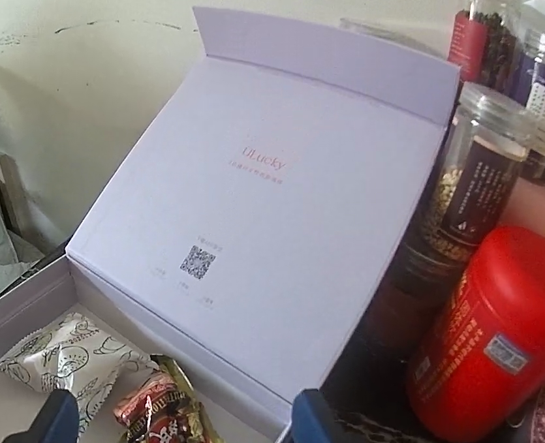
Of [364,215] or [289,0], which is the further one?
[289,0]

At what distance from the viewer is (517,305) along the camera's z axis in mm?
205

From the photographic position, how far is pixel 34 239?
0.835 metres

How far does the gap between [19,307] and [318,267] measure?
0.228m

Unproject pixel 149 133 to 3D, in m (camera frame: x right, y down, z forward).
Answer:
(-0.102, -0.078, 0.327)

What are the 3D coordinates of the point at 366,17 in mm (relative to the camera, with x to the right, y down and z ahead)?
(104, -208, 364)

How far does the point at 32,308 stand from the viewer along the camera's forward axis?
0.898 feet

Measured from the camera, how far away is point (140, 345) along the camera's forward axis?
290 millimetres

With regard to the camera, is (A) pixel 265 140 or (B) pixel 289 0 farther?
(B) pixel 289 0

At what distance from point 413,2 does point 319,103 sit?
0.166 metres

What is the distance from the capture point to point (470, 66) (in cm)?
29.9

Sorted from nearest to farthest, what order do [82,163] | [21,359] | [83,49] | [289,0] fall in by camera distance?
1. [21,359]
2. [289,0]
3. [83,49]
4. [82,163]

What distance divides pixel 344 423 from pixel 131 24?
517 millimetres

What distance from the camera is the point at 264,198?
0.279 m

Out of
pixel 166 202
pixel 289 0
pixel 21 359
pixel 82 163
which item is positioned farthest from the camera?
pixel 82 163

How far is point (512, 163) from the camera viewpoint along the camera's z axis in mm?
234

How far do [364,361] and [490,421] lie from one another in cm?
12.4

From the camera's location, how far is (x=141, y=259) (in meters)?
0.277

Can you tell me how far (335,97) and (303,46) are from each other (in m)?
0.047

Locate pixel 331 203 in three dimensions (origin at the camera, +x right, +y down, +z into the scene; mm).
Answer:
(40, -12, 269)

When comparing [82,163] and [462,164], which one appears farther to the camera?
[82,163]

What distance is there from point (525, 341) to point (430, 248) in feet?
0.326

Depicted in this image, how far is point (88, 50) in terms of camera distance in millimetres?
512
